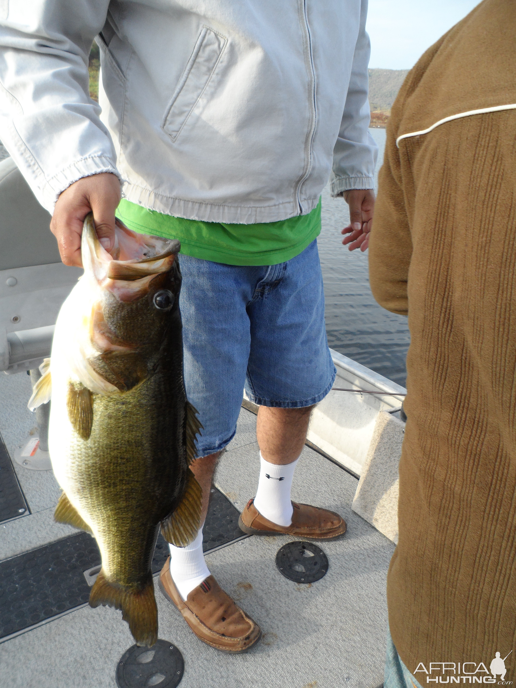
Taking depth into account, what's the distance between the jacket elastic cuff at (76, 175) and the largemouth bass fish at (124, 417)? (Unit: m) Roughly is fine. Just the number.
Answer:
0.4
Actual length of the brown leather loafer at (298, 525), please. (Unit: m) Roughly is fine. Just the number.
Answer:
0.3
Which of these is bigger in the real scene: the jacket elastic cuff at (76, 175) or the largemouth bass fish at (124, 417)?
Answer:
largemouth bass fish
Measured side to side, is the white crew sock at (188, 566) larger than 0.055 meters?
Answer:
yes
The black deck plate cover at (301, 562) less wide than 0.22 meters?
Answer:
yes
